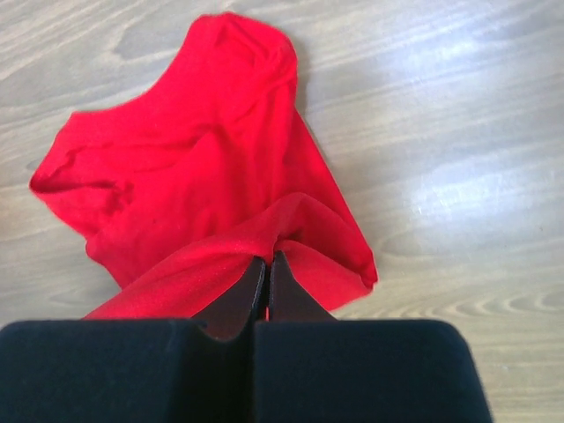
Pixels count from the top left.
If I'm looking through this camera, how far away is the spot at pixel (395, 17) (cm)? Round it.
Approximately 24 cm
distance camera the spot at pixel (89, 364)
(in cm) Round it.
Approximately 3 cm
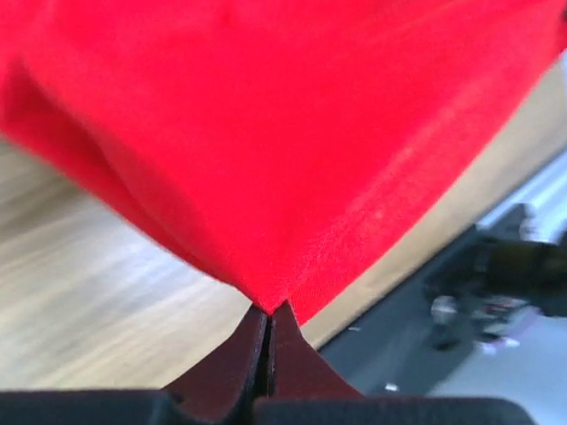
If I'm looking through this camera, how far away is the spot at pixel (395, 409) (cm)? Round it.
Approximately 3 cm
distance camera the spot at pixel (56, 277)
(in cm) Round it.
Approximately 27 cm
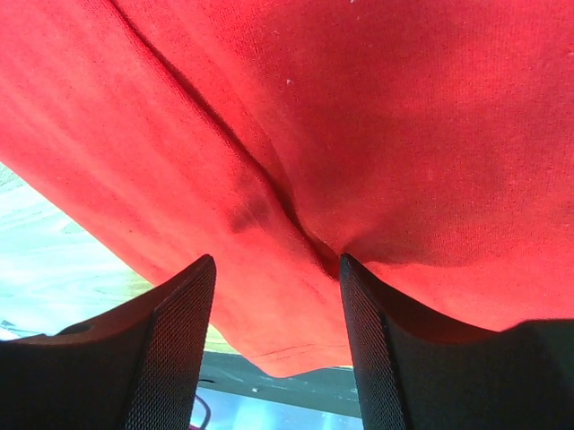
If I'm looking through this camera, how far away is the spot at pixel (118, 151) (cm)? Round it.
Approximately 14 cm
distance camera the spot at pixel (292, 240)
(in cm) Round it.
Approximately 15 cm
